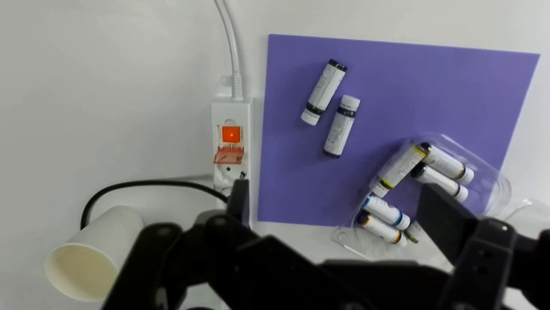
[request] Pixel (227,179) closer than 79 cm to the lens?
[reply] yes
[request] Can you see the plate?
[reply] no
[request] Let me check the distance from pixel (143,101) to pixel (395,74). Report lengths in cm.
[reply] 32.1 cm
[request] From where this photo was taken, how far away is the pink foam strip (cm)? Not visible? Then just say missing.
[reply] missing
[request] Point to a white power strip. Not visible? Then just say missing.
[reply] (232,116)
